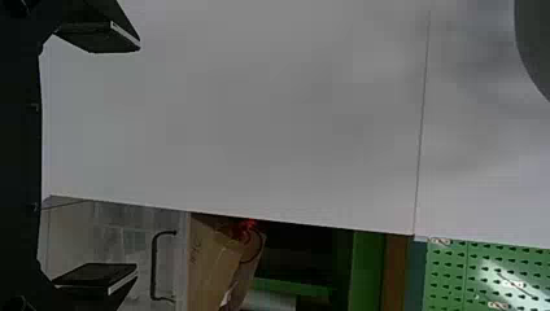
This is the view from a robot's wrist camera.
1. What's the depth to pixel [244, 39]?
459 mm.
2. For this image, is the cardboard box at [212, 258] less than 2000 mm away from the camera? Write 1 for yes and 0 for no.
1
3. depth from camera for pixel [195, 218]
831 mm.
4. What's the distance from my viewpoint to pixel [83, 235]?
797 mm.
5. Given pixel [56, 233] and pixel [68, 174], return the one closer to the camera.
Pixel [68, 174].
